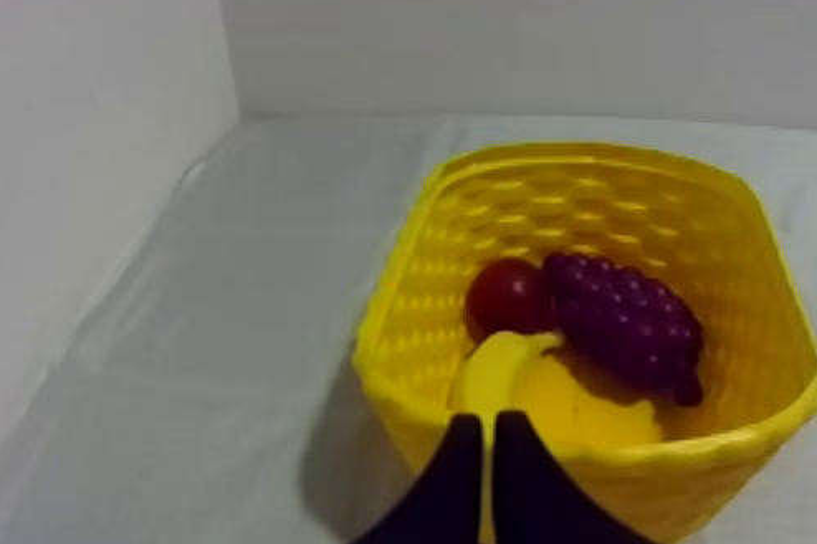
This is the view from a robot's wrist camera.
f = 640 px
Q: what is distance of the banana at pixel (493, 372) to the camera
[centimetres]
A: 33.9 cm
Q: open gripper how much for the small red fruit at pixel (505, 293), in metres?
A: 0.050 m
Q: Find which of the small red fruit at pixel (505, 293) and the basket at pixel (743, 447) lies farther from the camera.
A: The small red fruit
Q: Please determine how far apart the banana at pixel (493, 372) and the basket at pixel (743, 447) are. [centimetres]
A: 16.1 cm
